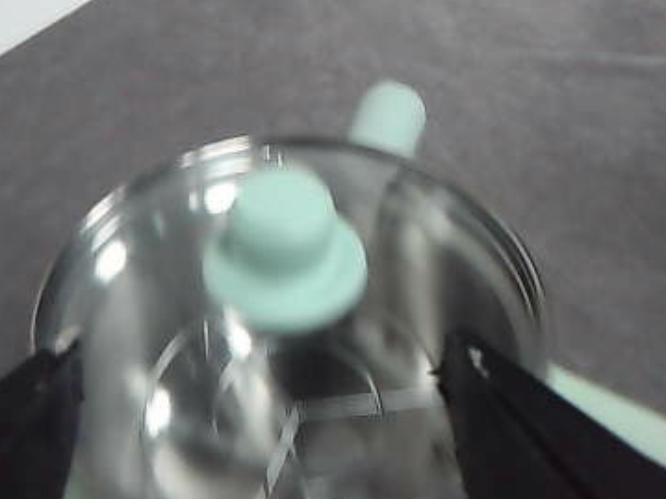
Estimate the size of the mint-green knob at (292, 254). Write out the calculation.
Real size ≈ 4.6 cm
Edge pixels: (253, 329), (327, 190)
Size in the image = √((327 - 253)² + (329 - 190)²) = 157 px
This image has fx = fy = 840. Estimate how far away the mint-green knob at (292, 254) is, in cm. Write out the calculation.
Distance from the camera = focal length × real size / size in the image = 840 × 4.6 / 157 = 24.6 cm
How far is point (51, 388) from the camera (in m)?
0.106
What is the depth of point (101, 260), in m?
0.293
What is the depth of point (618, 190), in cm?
50.7
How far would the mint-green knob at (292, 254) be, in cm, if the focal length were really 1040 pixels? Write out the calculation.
Distance from the camera = focal length × real size / size in the image = 1040 × 4.6 / 157 = 30.5 cm
